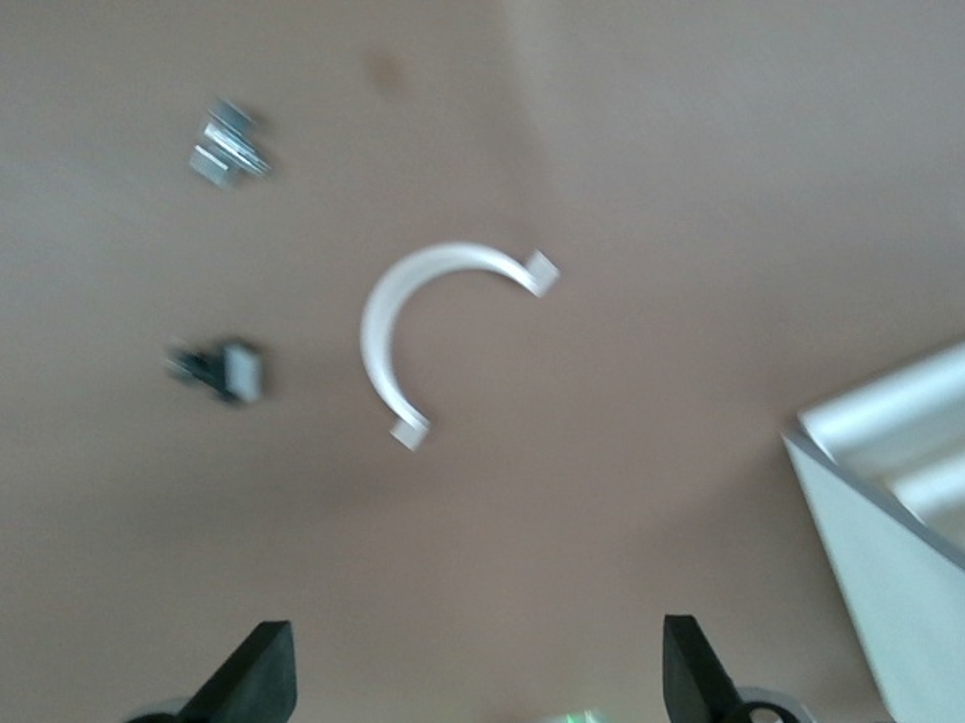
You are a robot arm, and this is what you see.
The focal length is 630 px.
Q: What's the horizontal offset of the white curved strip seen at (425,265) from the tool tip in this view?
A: 0.070 m to the left.
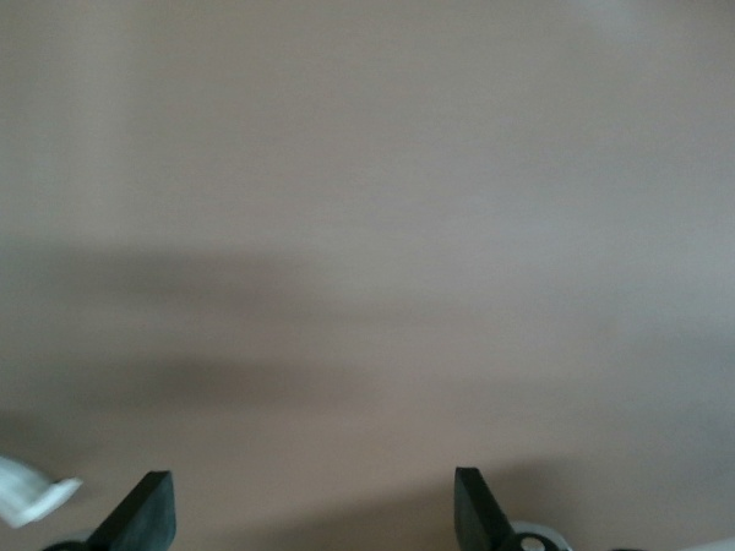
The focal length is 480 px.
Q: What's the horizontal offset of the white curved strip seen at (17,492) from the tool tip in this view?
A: 0.220 m to the left.
